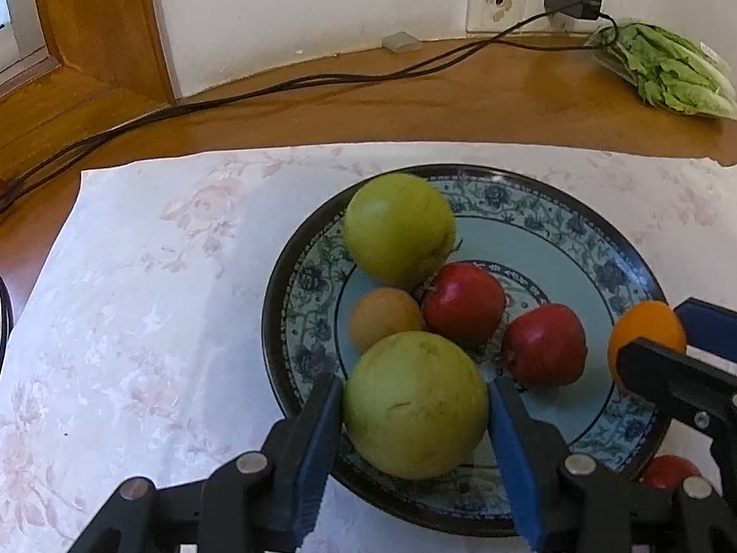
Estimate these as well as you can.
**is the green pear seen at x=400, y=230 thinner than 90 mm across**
Yes

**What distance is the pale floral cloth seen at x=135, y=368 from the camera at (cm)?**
Approximately 14.3 cm

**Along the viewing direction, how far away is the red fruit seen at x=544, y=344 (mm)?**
Approximately 137 mm

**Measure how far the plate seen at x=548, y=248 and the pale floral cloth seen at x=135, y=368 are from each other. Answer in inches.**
Approximately 8.0 in

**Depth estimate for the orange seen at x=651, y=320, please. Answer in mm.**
Approximately 128 mm

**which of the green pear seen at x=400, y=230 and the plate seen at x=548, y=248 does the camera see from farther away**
The plate

